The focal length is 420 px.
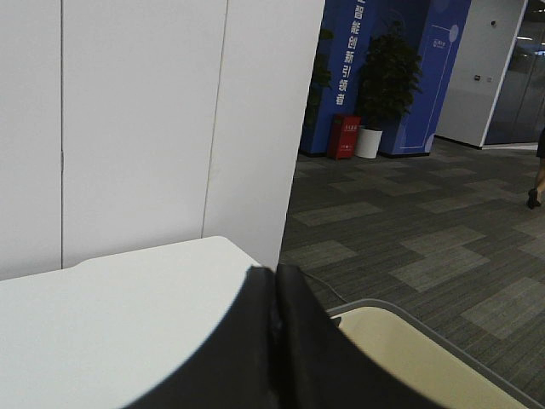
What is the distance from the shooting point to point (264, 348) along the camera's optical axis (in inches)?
3.08

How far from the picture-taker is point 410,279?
2783mm

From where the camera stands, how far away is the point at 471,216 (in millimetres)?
4159

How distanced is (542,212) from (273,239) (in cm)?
413.5

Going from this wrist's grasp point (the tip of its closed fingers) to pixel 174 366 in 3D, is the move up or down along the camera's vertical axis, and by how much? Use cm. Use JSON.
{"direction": "down", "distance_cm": 29.7}

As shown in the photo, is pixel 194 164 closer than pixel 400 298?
Yes

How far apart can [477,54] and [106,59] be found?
24.926ft

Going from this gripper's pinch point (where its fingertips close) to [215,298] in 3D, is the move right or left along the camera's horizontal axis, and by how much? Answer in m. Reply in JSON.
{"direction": "left", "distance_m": 0.131}

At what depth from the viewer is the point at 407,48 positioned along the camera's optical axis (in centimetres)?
537.6

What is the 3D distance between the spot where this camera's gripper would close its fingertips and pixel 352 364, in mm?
51

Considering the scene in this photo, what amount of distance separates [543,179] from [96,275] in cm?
512.3

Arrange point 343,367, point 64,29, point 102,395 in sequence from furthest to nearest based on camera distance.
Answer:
point 64,29 → point 102,395 → point 343,367

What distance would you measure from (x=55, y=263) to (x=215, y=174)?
49.3 cm

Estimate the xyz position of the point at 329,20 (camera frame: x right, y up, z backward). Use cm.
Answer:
(70.2, 197.2, -502.8)

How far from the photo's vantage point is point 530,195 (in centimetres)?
483.0

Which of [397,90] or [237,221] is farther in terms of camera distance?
[397,90]

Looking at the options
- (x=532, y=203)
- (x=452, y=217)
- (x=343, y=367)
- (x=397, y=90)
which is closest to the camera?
(x=343, y=367)

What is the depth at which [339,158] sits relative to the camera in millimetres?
5601

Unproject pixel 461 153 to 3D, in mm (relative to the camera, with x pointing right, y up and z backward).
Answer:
(3152, 531, -7016)

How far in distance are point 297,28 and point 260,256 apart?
815 mm

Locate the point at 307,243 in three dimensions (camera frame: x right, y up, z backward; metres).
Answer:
(0.270, -0.420, -3.073)

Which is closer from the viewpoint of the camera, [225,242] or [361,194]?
[225,242]

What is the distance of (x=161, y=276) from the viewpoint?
104.7 centimetres

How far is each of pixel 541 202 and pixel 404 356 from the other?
5.188m

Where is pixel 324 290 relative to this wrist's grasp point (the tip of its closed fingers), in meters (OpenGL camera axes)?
(0.316, -0.588, -2.382)

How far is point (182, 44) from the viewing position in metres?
1.070

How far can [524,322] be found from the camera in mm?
2489
